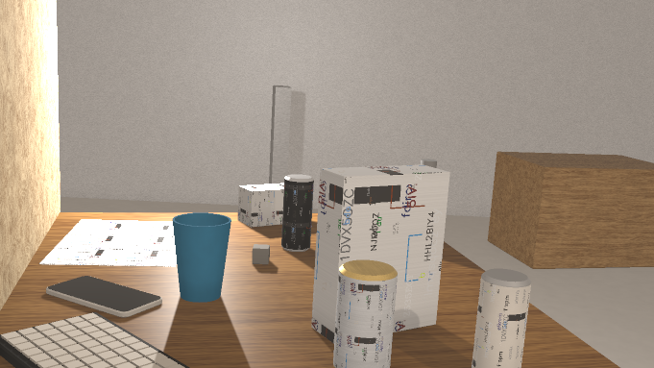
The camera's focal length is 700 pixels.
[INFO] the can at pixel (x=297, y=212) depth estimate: 1248 millimetres
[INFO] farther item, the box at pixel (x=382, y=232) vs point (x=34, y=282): point (x=34, y=282)
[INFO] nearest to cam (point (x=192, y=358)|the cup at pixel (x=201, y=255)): point (x=192, y=358)
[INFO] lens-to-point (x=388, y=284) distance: 765 millimetres
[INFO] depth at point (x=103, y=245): 1239 millimetres
